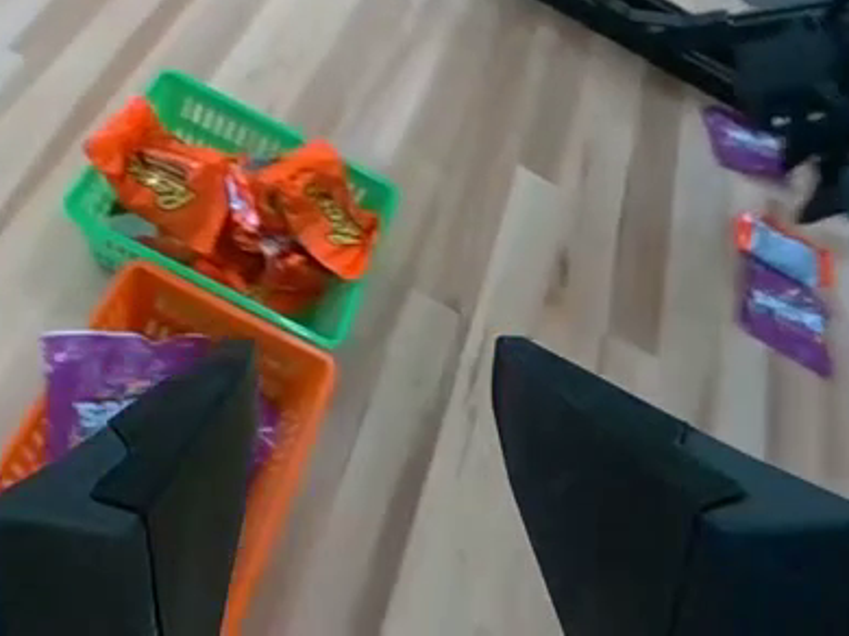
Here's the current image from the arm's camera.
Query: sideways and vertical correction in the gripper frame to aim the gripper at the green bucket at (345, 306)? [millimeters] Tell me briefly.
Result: Move 2 mm right and 96 mm down.
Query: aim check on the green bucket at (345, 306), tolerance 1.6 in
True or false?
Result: false
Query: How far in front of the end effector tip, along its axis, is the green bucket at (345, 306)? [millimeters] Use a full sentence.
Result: The fingertips would come level with the green bucket at (345, 306) after a forward move of 236 mm.
